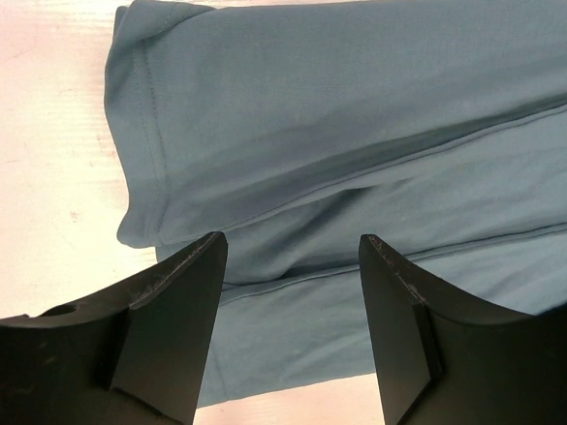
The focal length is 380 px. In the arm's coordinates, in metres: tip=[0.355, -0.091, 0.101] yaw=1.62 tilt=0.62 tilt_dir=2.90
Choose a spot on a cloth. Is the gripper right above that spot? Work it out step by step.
Cloth: at (444, 125)
Going straight down, the gripper lands at: (269, 188)
Gap right in the picture ≈ 0.107 m
Gap up in the picture ≈ 0.036 m
Picture right, in the arm's axes = (cos(yaw), sin(yaw)) = (cos(1.62), sin(1.62)) = (-0.049, 0.999)
Picture up, in the arm's axes = (-sin(yaw), cos(yaw)) = (-0.999, -0.049)
Move = gap right × picture right + gap up × picture up = 0.107 × (-0.049, 0.999) + 0.036 × (-0.999, -0.049) = (-0.041, 0.105) m
New position = tip + move = (0.355, -0.091) + (-0.041, 0.105) = (0.314, 0.014) m
Distance to move = √((-0.041)² + 0.105²) = 0.113 m
Lined up (within 0.02 m)? 0.113 ≥ 0.02, so no
